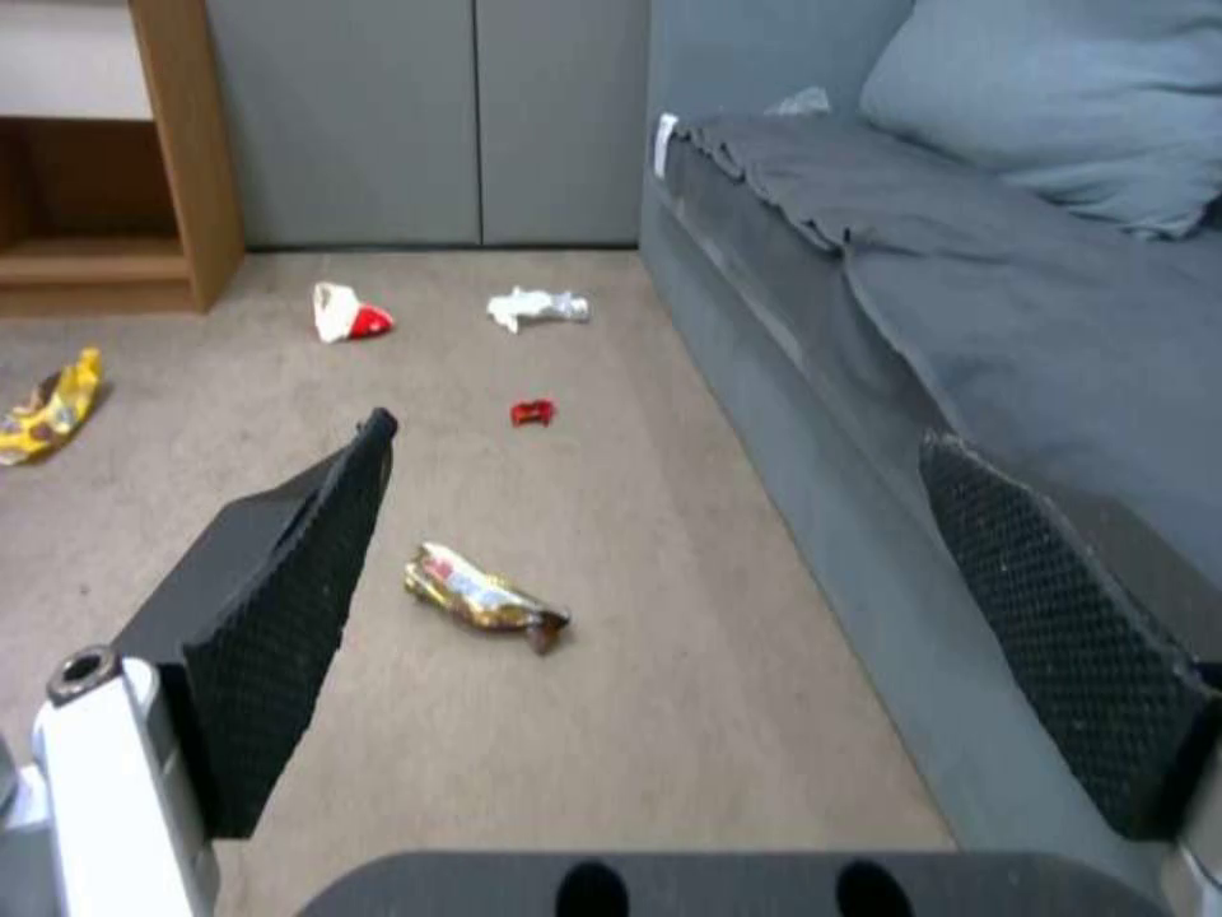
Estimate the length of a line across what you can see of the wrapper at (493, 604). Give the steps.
Actual size ≈ 18.6 cm
Opposite edges: (409, 560), (559, 639)
Size in the image = √((559 − 409)² + (639 − 560)²) = 170 px
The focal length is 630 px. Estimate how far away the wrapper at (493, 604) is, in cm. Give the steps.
Distance from the camera = focal length × actual size ÷ size in the image = 630 × 18.6 ÷ 170 = 68.9 cm
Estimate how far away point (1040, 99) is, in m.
0.856
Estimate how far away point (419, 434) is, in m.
0.945
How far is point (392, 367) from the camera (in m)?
1.100
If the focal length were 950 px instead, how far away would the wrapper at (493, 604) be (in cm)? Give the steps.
Distance from the camera = focal length × actual size ÷ size in the image = 950 × 18.6 ÷ 170 = 103.9 cm
